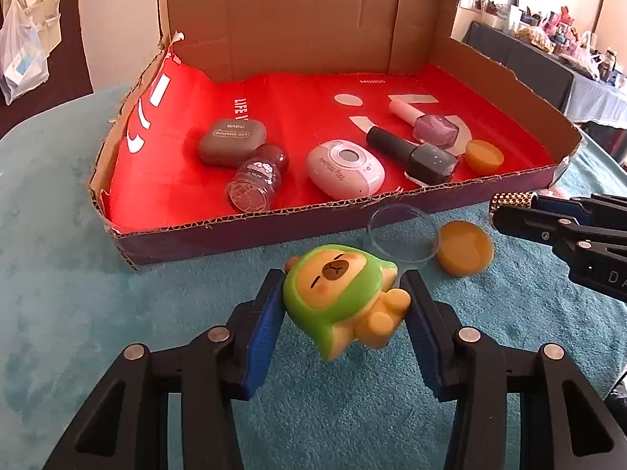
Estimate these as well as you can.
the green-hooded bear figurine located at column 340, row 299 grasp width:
4 cm
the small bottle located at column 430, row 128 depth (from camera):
25 cm
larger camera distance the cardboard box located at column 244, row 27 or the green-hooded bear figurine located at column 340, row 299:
the cardboard box
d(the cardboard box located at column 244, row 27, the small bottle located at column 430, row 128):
24 cm
